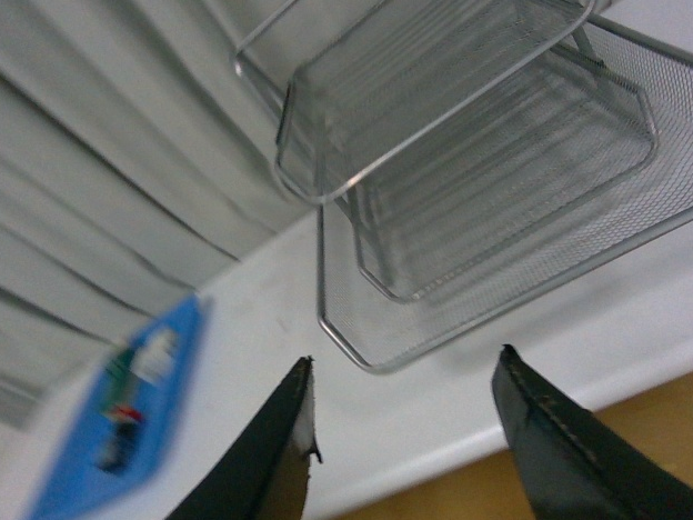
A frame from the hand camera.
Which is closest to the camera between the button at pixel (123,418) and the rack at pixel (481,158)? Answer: The rack.
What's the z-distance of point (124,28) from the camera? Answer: About 52.4 cm.
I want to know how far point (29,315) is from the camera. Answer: About 79.7 cm.
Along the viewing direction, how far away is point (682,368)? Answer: About 26.5 cm.
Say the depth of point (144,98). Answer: About 57.1 cm.
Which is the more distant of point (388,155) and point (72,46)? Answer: Point (72,46).
